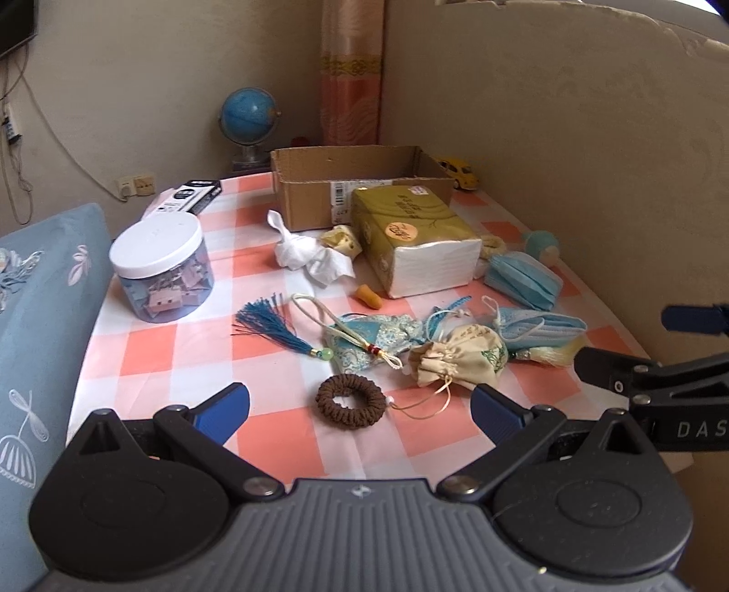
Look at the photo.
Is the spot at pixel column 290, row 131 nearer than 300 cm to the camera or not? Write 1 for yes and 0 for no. 1
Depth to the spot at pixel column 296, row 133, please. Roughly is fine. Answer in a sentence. In this image, the depth of the spot at pixel column 296, row 133 is roughly 124 cm.
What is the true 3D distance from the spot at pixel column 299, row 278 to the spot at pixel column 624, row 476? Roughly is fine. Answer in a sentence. In the real scene, the spot at pixel column 299, row 278 and the spot at pixel column 624, row 476 are separated by 33 cm, point to point.
